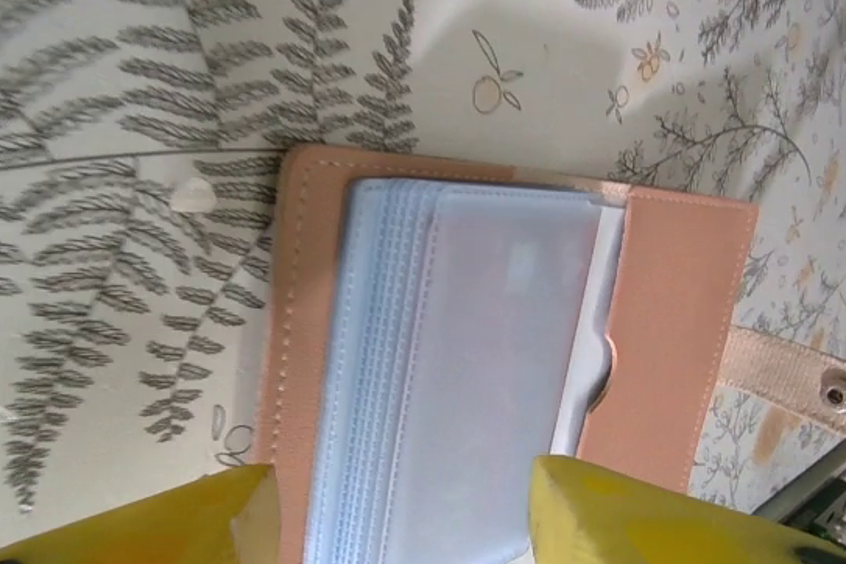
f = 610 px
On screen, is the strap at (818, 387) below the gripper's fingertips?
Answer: No
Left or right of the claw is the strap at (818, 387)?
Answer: Right
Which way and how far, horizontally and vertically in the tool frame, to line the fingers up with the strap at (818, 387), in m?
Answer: 0.125 meters to the right / 0.038 meters down
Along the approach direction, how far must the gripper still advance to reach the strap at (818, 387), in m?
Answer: 0.076 meters
